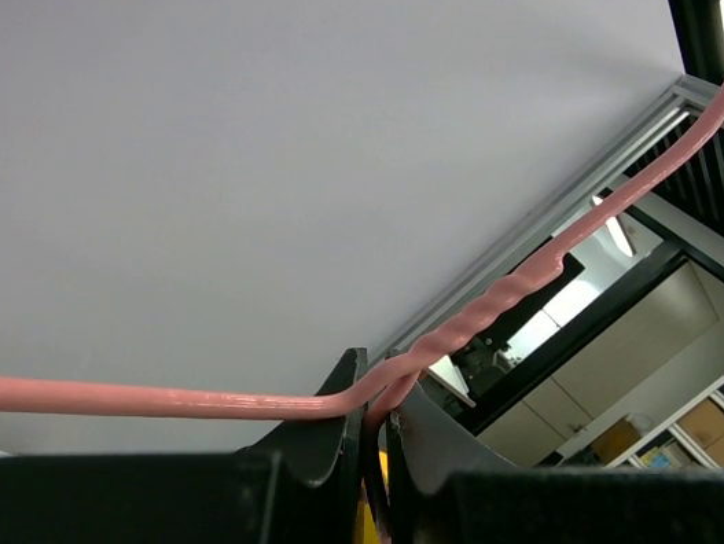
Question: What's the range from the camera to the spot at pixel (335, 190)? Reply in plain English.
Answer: By my estimate, the spot at pixel (335, 190) is 58.7 cm from the camera.

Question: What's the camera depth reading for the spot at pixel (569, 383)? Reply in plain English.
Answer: The spot at pixel (569, 383) appears at a camera distance of 391.8 cm.

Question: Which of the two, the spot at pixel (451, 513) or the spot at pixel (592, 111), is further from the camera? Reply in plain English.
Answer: Comparing how far the spot at pixel (451, 513) and the spot at pixel (592, 111) are from the camera, the farther is the spot at pixel (592, 111).

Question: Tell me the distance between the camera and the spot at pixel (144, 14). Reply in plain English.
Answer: The depth of the spot at pixel (144, 14) is 42.0 cm.

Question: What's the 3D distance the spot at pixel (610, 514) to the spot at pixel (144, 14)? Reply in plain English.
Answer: Taking depth into account, the spot at pixel (610, 514) and the spot at pixel (144, 14) are 48.0 cm apart.

